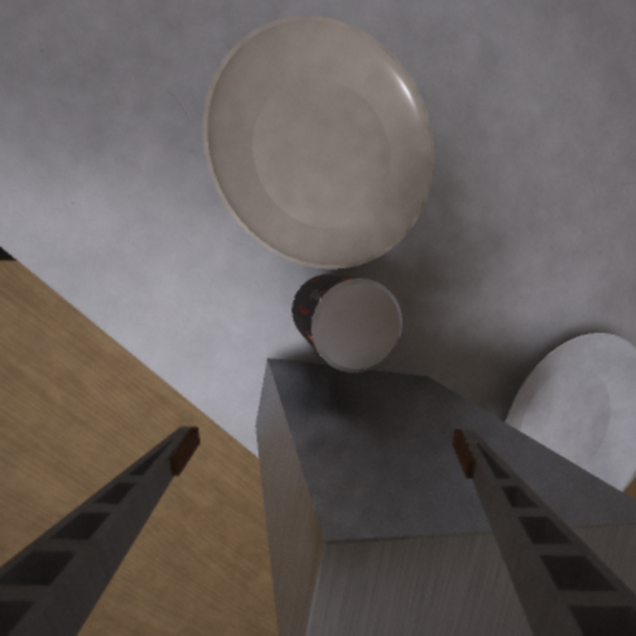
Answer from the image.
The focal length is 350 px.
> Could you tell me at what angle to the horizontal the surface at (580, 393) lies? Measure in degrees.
0 deg
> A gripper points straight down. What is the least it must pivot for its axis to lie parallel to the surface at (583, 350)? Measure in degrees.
65 deg
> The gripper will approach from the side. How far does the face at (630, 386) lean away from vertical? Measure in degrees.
65 deg
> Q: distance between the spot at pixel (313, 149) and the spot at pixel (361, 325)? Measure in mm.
190mm
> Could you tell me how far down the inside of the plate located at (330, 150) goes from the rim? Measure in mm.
18mm
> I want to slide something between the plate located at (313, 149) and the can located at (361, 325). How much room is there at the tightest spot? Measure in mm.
5mm
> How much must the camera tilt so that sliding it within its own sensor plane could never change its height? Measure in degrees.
15 deg
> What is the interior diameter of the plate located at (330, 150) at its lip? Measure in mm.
213mm
